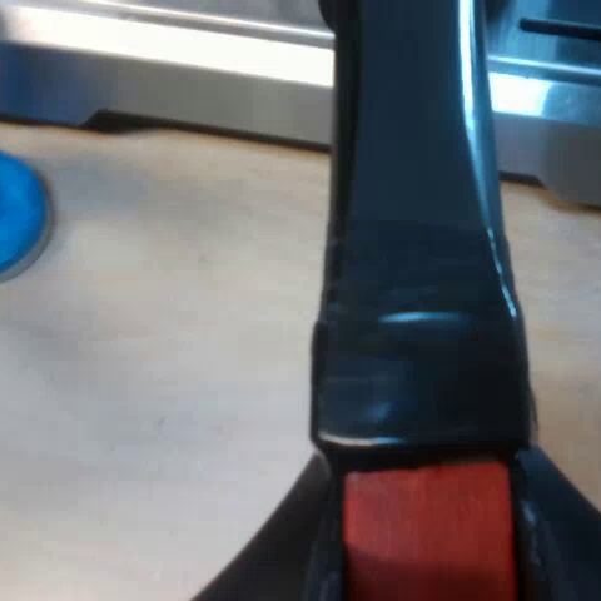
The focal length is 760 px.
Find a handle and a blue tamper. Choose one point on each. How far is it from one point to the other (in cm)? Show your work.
Handle: at (417, 251), depth ≈ 9.5 cm
Blue tamper: at (16, 213), depth ≈ 26.9 cm
Gap in the image plane ≈ 14.0 cm
Depth gap = 26.9 - 9.5 = 17.4 cm
Distance = sqrt(gap in the image plane^2 + depth gap^2) = sqrt(14.0^2 + 17.4^2) = 22.3 cm
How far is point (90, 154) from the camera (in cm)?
29.3
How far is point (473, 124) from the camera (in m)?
0.10
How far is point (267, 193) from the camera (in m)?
0.29
